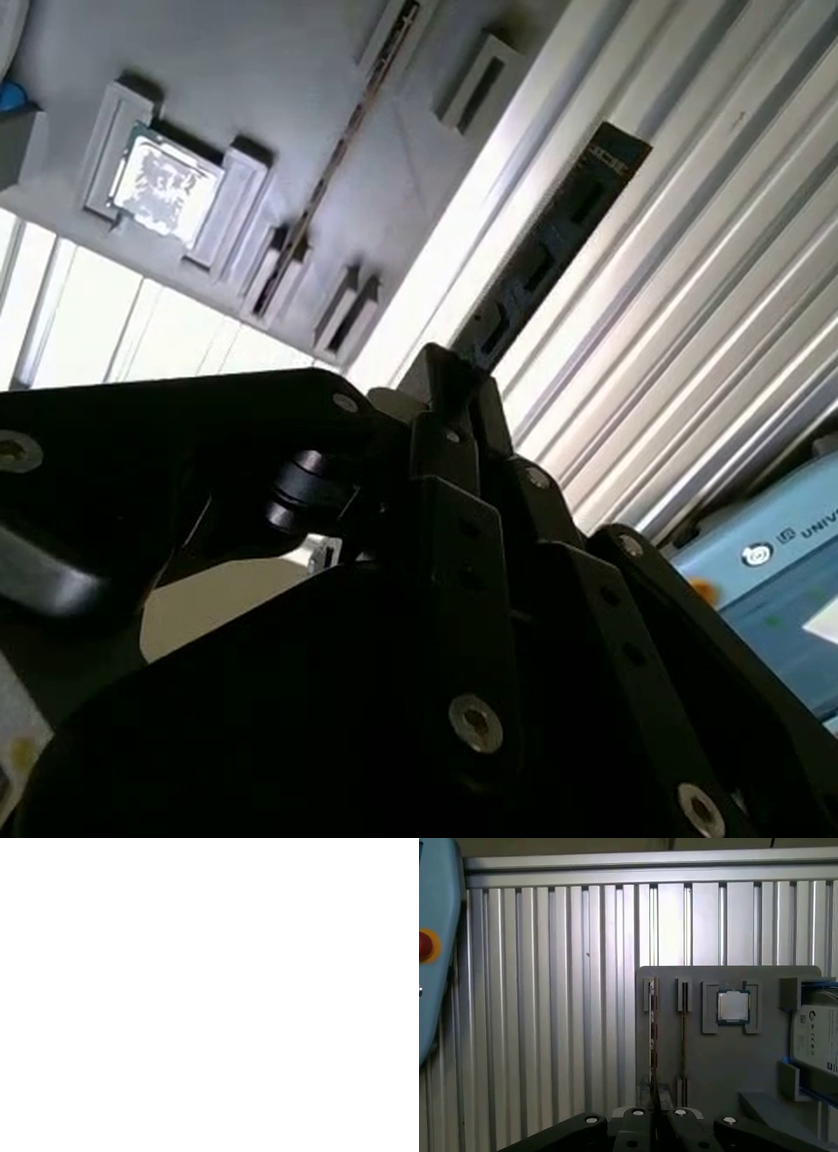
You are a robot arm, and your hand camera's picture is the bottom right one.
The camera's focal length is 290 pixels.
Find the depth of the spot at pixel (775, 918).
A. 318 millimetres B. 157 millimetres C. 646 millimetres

A.

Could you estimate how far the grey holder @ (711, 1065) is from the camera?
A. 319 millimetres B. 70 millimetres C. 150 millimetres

A.

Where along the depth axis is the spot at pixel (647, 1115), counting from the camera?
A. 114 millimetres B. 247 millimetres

A.

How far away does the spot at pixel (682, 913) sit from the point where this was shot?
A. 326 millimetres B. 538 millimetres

A.

